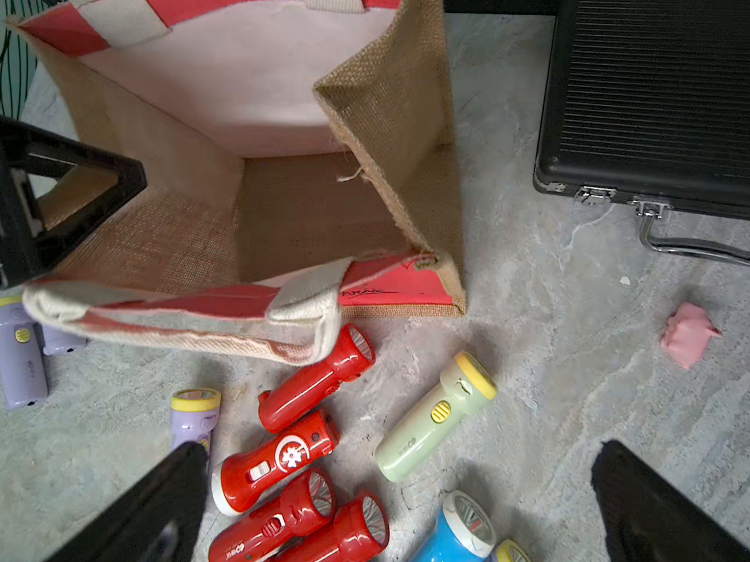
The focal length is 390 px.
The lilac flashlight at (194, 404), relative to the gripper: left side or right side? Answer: left
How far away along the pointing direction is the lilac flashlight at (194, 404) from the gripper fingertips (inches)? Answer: 8.3 in
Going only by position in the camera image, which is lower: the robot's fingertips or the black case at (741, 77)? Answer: the robot's fingertips
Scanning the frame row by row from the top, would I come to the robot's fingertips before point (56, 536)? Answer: yes
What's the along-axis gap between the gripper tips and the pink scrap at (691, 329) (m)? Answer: 0.193 m
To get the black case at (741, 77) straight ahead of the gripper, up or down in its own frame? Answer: up
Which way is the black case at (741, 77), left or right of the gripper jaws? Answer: right
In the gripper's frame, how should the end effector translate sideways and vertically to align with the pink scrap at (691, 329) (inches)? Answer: 9.6 in to the right and 4.4 in down
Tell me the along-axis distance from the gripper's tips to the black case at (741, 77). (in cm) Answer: 27.3 cm
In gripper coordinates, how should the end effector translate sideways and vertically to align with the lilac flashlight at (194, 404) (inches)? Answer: 7.6 in to the left and 8.4 in down
